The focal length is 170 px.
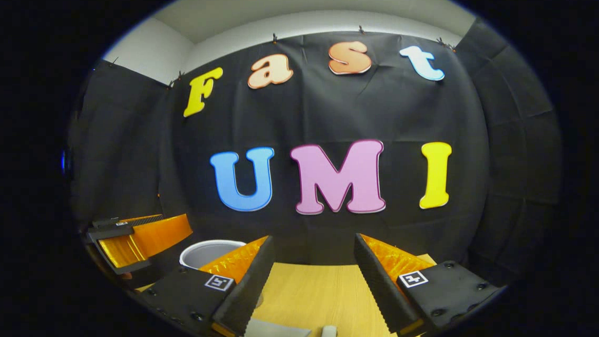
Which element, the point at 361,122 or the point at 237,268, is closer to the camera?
the point at 237,268

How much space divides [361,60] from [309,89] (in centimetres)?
23.1

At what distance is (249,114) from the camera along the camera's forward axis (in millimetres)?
526

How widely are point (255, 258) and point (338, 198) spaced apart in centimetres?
39.6

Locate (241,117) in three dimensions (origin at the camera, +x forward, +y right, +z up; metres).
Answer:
(0.534, -0.202, 0.197)

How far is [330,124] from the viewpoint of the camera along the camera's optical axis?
0.465 m

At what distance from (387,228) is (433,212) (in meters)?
0.182

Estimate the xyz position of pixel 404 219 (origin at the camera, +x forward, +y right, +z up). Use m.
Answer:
(0.443, 0.333, -0.185)

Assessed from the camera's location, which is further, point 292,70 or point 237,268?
point 292,70

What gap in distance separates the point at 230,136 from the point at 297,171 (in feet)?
0.909

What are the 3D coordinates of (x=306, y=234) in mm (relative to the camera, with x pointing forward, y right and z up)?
(510, 21, -245)

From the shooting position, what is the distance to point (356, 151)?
45.3cm

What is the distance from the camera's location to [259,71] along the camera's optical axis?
0.508 meters

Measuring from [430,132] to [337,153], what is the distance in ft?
1.053

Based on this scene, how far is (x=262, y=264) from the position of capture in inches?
4.35

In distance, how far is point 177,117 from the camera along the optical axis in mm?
601

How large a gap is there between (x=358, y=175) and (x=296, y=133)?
228 mm

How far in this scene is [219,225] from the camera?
0.581 metres

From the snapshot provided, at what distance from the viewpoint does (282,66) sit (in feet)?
1.594

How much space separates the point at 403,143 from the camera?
1.403 ft

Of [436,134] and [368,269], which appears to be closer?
[368,269]
